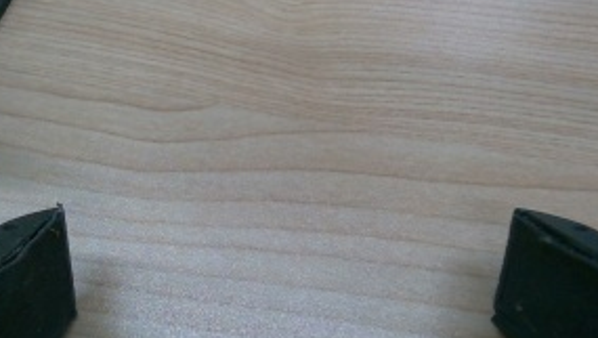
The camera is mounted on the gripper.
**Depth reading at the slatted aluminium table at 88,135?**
I can't find the slatted aluminium table in this picture.

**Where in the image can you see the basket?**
I don't see any basket in this image.

**Find the table and give the pixel.**
326,103

**What's the distance from my viewpoint to the spot at pixel 479,210?**
The distance between the camera and the spot at pixel 479,210 comes out to 4.6 inches.

